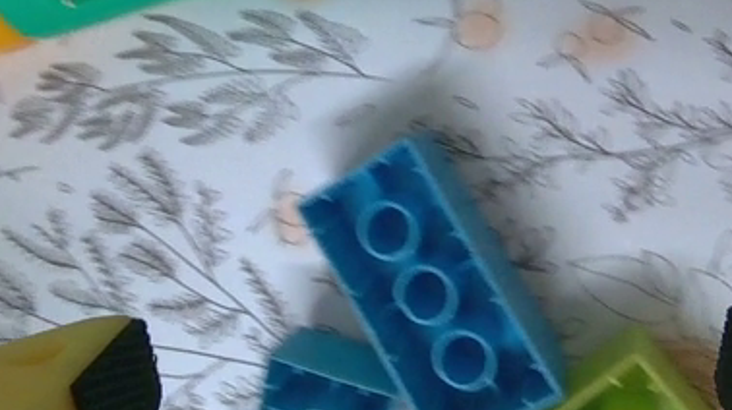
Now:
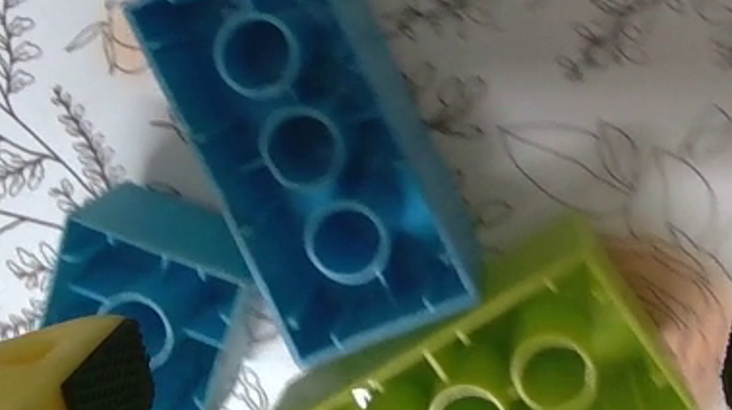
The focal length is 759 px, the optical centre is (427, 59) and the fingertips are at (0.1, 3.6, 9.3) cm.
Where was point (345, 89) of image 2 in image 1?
[451, 249]
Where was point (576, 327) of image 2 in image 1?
out of view
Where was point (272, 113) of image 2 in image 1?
[402, 271]
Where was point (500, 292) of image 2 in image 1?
[580, 389]
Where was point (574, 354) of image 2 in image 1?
out of view
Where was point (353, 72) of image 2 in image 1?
[454, 237]
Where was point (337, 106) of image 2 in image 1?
[447, 262]
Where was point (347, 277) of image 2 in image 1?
[467, 386]
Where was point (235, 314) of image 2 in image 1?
out of view
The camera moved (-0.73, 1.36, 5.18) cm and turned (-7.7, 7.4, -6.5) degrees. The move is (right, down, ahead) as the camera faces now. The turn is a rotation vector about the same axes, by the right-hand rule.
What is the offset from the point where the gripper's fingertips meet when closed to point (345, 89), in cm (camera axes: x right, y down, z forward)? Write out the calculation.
Same point in image 1: (451, 249)
Lens distortion: small
Corrected for the turn = (451, 249) rotated by (7.7, -7.4, 6.5) degrees = (338, 140)
Disparity in y = 140 − 89 = 51 px
Pixels from centre = 140 − 59 = 81 px
Depth = (focal length × move down − pixels from centre × move ahead) / disparity = (759 × 1.36 − 81 × 5.18) / 51 = (1032.24 − 419.58) / 51 = 612.66 / 51 = 12.0 cm
Right of the camera = (x − centre x) × depth / focal length = (345 − 427) × 12.0 / 759 = -1.3 cm
Down from the camera = (y − centre y) × depth / focal length = (89 − 59) × 12.0 / 759 = 0.5 cm
Offset = (right, down, depth) − fingertips = (-1.3, 0.5, 12.0) − (0.1, 3.6, 9.3) = (-1.4, -3.1, 2.7) cm
Between the fingers? no
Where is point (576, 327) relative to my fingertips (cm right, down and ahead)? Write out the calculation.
Same point in image 1: out of view, so can't triangulate
Estimated depth ≈ 11.8 cm
Right of the camera = (x − centre x) × depth / focal length = (576 − 427) × 11.8 / 759 = 2.3 cm
Down from the camera = (y − centre y) × depth / focal length = (327 − 59) × 11.8 / 759 = 4.2 cm
Offset = (right, down, depth) − fingertips = (2.3, 4.2, 11.8) − (0.1, 3.6, 9.3) = (2.2, 0.6, 2.5) cm
Between the fingers? no
